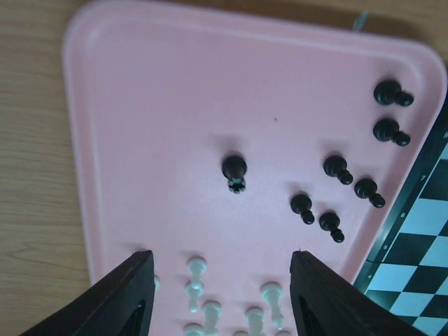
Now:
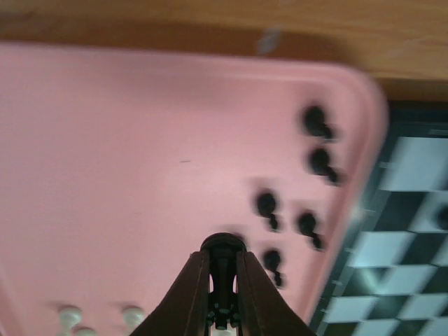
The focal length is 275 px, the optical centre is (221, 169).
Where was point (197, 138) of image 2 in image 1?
[290, 98]
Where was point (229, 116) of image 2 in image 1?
[319, 82]
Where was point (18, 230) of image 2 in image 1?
[124, 170]
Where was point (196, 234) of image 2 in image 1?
[270, 188]
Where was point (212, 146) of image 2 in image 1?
[300, 107]
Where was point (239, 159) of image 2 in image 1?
[320, 121]
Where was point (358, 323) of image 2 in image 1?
[397, 293]
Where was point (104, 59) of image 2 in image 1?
[235, 24]
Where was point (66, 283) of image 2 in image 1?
[149, 226]
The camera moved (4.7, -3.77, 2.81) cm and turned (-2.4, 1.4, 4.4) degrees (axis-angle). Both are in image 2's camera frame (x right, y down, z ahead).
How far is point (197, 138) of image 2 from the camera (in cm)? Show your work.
Same point in image 1: (290, 98)
Lens distortion: small
With the camera's turn undone = (290, 98) rotated by (2.4, -1.4, -4.4) degrees = (278, 81)
Shift in x = 278 - 197 = 81 px
Pixels from centre = 278 - 221 = 57 px
Depth = (focal length × move right - pixels from centre × move ahead) / shift = (275 × 4.7 - 57 × 2.81) / 81 = (1292.5 - 160.17) / 81 = 1132.33 / 81 = 14.0 cm
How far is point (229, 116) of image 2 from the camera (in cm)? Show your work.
Same point in image 1: (319, 82)
Lens distortion: small
With the camera's turn undone = (319, 82) rotated by (2.4, -1.4, -4.4) degrees = (305, 63)
Shift in x = 305 - 229 = 76 px
Pixels from centre = 305 - 221 = 84 px
Depth = (focal length × move right - pixels from centre × move ahead) / shift = (275 × 4.7 - 84 × 2.81) / 76 = (1292.5 - 236.04) / 76 = 1056.46 / 76 = 13.9 cm
